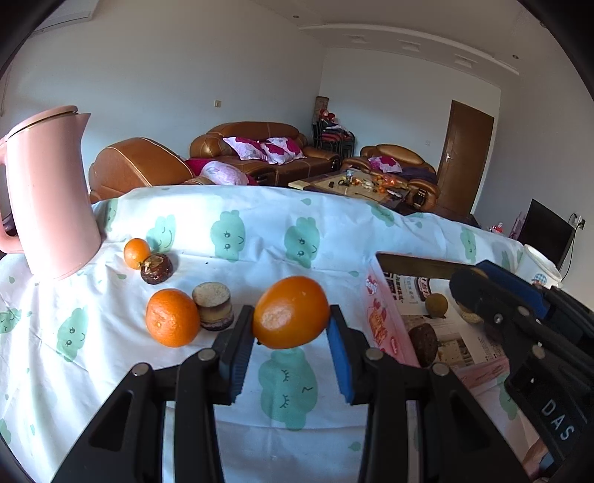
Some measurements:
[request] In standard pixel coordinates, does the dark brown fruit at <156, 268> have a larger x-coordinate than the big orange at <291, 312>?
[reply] no
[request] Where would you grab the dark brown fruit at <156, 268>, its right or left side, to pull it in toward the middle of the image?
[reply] right
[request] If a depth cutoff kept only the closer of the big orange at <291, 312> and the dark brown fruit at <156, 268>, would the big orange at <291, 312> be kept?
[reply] yes
